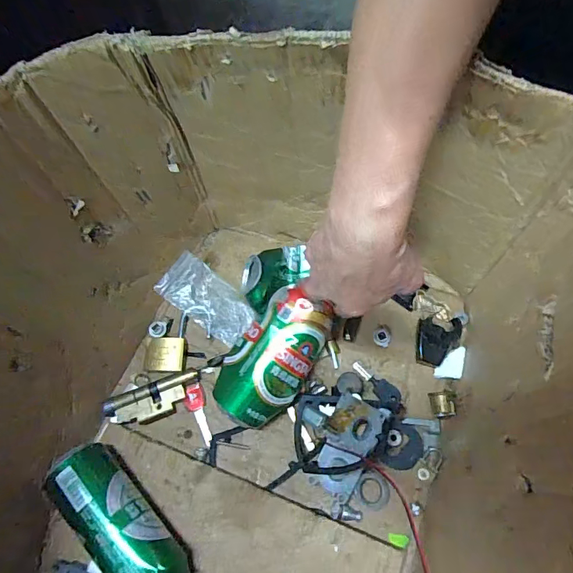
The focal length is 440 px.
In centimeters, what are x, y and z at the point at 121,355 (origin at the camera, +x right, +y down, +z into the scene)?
(-20.6, 8.6, 54.5)

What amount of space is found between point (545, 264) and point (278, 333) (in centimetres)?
25.5

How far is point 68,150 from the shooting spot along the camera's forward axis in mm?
376

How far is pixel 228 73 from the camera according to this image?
347 millimetres

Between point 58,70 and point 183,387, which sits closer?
point 58,70

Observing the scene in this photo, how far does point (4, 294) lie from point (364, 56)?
33.5 cm

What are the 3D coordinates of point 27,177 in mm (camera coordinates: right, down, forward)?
(-209, -88, 354)

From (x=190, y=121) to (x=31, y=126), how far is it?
0.135 meters

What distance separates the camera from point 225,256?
59.8 centimetres

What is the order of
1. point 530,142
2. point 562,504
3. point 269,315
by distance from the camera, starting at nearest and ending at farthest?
point 562,504, point 530,142, point 269,315

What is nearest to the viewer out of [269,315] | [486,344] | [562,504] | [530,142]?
[562,504]

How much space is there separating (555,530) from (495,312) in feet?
0.785

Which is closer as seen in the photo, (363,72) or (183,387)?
(363,72)

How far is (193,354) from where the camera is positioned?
21.52 inches

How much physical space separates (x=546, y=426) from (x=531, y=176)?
0.184 m

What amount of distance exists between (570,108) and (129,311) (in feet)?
1.567

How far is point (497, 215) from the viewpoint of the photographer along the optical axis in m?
0.392

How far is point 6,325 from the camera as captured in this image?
377mm

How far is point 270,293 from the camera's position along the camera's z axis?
53.3 cm

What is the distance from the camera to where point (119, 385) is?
53.6 centimetres

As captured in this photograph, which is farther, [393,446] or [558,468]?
[393,446]

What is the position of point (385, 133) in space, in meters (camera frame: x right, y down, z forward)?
(0.058, -0.090, 0.259)

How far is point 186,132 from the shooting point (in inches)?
16.95
